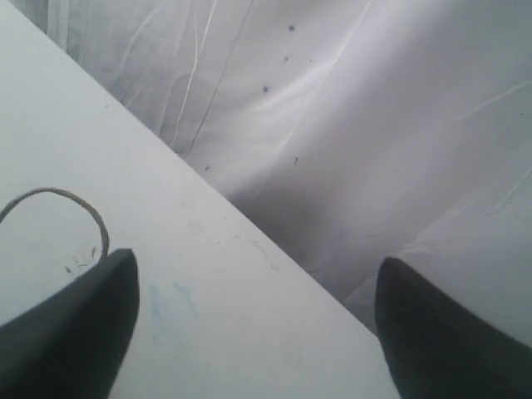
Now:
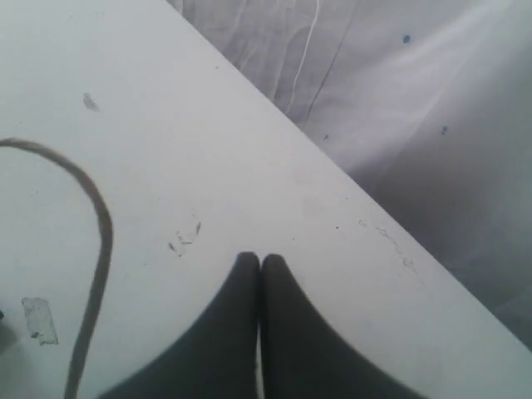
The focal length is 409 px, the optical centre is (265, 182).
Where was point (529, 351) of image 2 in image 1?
[363, 325]
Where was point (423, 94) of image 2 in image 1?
[280, 133]
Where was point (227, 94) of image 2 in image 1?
[116, 130]
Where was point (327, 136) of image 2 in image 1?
[208, 167]
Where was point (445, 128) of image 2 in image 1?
[296, 159]
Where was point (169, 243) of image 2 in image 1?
[66, 267]
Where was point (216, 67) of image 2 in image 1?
[104, 106]
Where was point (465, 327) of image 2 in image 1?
[318, 312]
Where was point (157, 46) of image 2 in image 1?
[44, 86]
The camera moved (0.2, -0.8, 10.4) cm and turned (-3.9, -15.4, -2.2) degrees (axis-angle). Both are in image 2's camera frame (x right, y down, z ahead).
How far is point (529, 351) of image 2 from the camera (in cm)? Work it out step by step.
Same point in image 1: (363, 325)
Lens distortion: small
Without the rotation = (363, 325) rotated by (3.9, 15.4, 2.2) degrees = (481, 314)
Disparity in x = 481 − 529 = -48 px
Pixels from centre = 481 − 265 = 216 px
Depth = (focal length × move right − pixels from centre × move ahead) ÷ disparity = (409 × 0.2 − 216 × 10.4) ÷ (-48) = (81.8 − 2246.4) ÷ (-48) = -2164.6 ÷ (-48) = 45.1 cm
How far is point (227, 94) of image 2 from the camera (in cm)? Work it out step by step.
Same point in image 1: (116, 130)
Lens distortion: small
Without the rotation = (116, 130) rotated by (3.9, 15.4, 2.2) degrees = (234, 102)
Disparity in y = 102 − 94 = 8 px, too small to triangulate
Depth ≈ 59.8 cm
